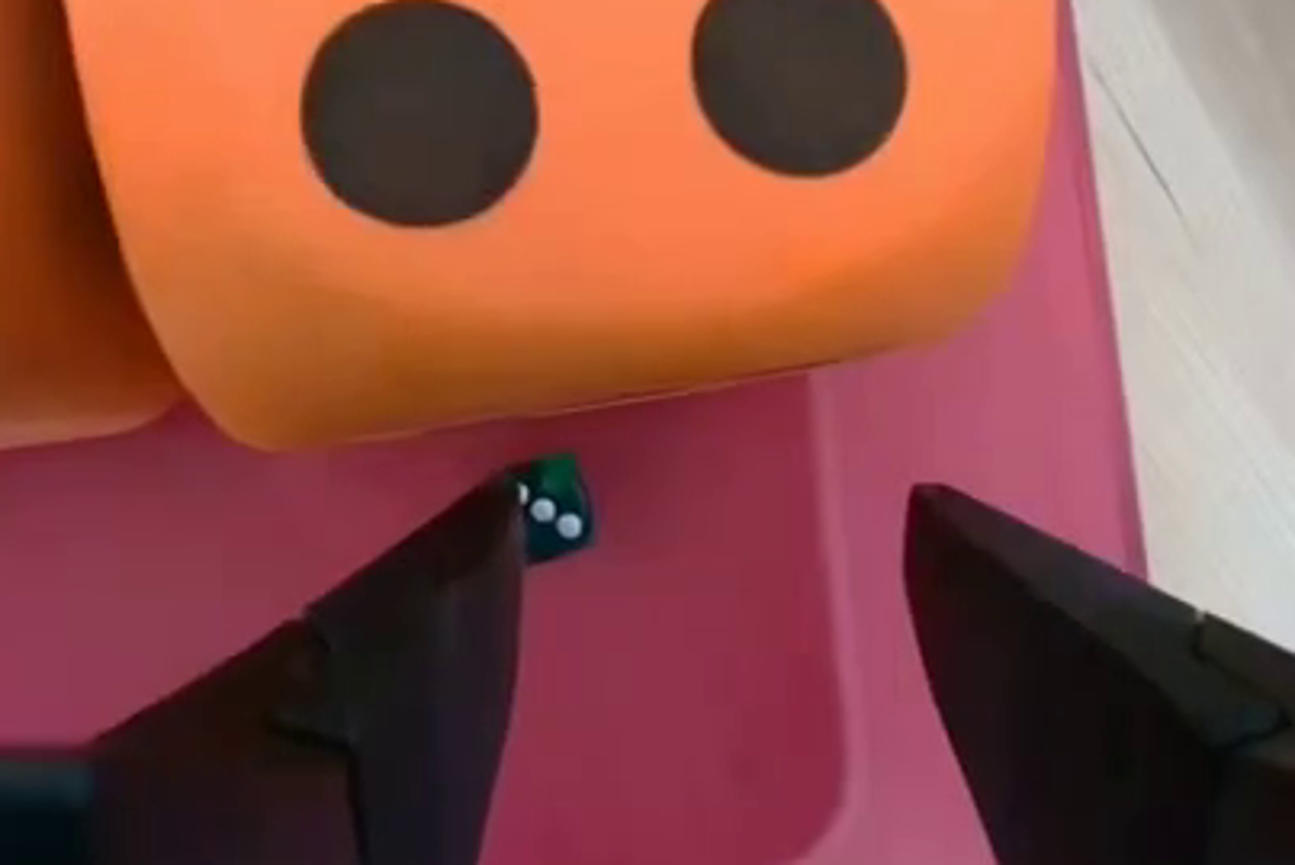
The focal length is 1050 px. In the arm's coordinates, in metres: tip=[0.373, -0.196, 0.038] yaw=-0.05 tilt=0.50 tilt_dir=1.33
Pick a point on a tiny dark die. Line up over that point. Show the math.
Tiny dark die: at (554, 519)
Going straight down, the gripper lands at: (667, 518)
Gap right in the picture: about -0.018 m
Gap up in the picture: about 0.000 m
Picture right, in the arm's axes = (cos(yaw), sin(yaw)) = (cos(-0.05), sin(-0.05)) = (0.999, -0.050)
Picture up, in the arm's axes = (-sin(yaw), cos(yaw)) = (0.050, 0.999)
Move = gap right * picture right + gap up * picture up = -0.018 * (0.999, -0.050) + 0.000 * (0.050, 0.999) = (-0.018, 0.001) m
New position = tip + move = (0.373, -0.196) + (-0.018, 0.001) = (0.355, -0.195) m
Distance to move = sqrt((-0.018)^2 + 0.001^2) = 0.018 m
Lined up before moving (within 0.02 m)? 0.018 < 0.02, so yes
